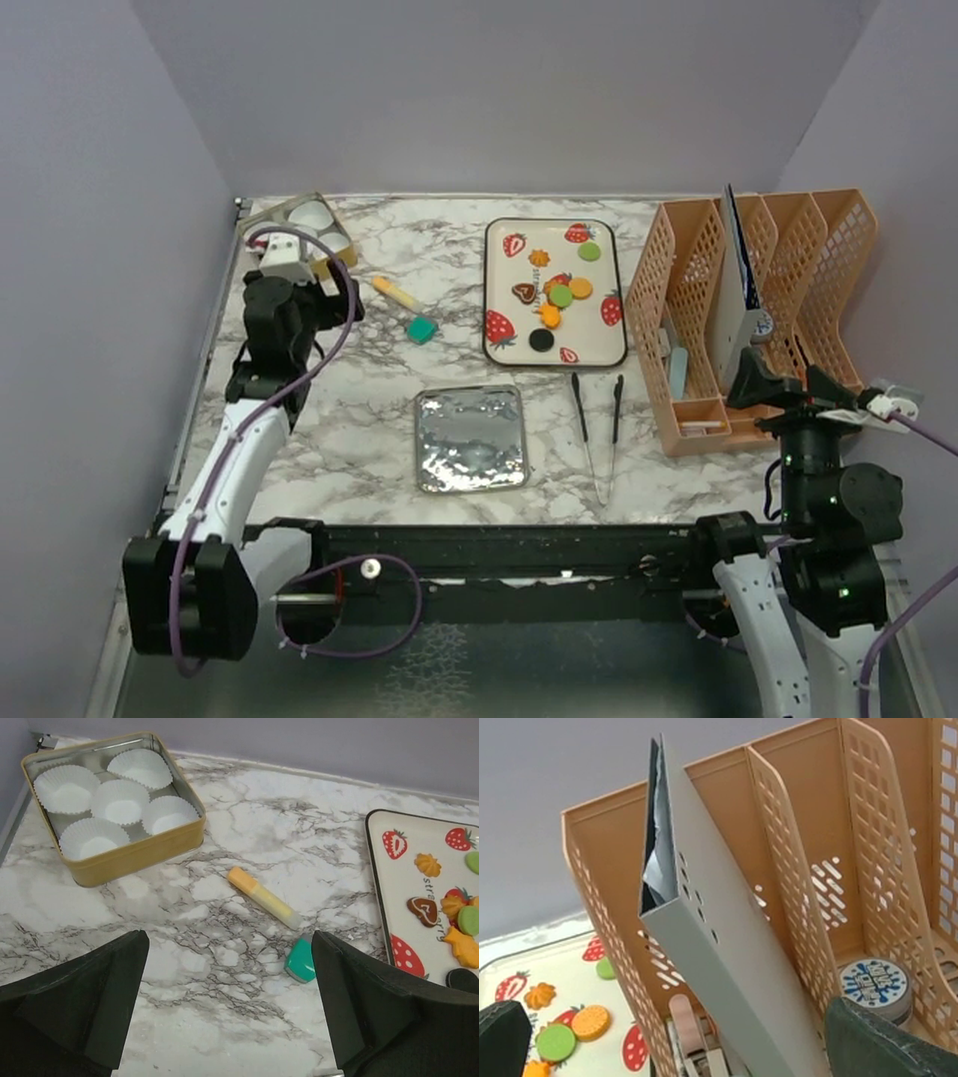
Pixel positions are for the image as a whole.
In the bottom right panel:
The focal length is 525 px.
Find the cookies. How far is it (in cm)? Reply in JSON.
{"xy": [557, 1042], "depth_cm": 60.5}
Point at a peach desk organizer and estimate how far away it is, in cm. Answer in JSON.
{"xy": [901, 858], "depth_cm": 41.1}
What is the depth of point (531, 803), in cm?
72.7
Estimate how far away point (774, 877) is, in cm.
50.0
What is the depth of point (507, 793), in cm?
71.3
